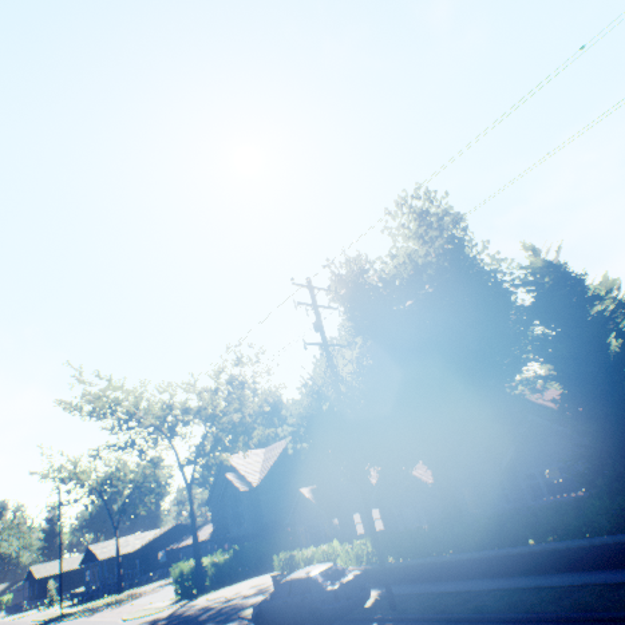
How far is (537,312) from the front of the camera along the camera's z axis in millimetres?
15212

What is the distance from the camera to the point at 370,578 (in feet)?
56.2

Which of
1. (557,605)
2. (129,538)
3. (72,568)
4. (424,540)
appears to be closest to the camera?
(557,605)

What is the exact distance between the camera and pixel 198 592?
3048cm

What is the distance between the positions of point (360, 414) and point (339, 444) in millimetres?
1883

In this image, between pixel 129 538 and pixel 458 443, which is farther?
pixel 129 538

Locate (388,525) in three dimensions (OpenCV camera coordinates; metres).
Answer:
(5.13, 14.24, 27.43)

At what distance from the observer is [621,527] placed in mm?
11084

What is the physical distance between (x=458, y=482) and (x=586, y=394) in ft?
45.3

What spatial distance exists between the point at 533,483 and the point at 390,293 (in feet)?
46.8

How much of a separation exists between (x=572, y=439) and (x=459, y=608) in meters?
12.3

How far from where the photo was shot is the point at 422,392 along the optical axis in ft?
46.2

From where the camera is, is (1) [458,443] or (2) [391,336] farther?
(1) [458,443]

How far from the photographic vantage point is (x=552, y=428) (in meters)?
20.5

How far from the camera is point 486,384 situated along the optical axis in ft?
51.5

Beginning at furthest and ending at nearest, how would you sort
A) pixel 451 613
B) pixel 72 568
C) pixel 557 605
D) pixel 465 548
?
pixel 72 568 → pixel 465 548 → pixel 451 613 → pixel 557 605

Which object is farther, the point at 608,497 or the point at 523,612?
the point at 608,497

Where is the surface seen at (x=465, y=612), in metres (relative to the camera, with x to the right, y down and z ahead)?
(4.06, 7.97, 10.69)

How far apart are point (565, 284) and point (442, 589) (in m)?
11.3

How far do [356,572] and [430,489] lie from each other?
13.0m

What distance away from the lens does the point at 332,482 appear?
33.5 meters

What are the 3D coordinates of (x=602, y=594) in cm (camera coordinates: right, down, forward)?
(676, 659, 919)

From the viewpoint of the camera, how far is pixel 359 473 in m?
14.4
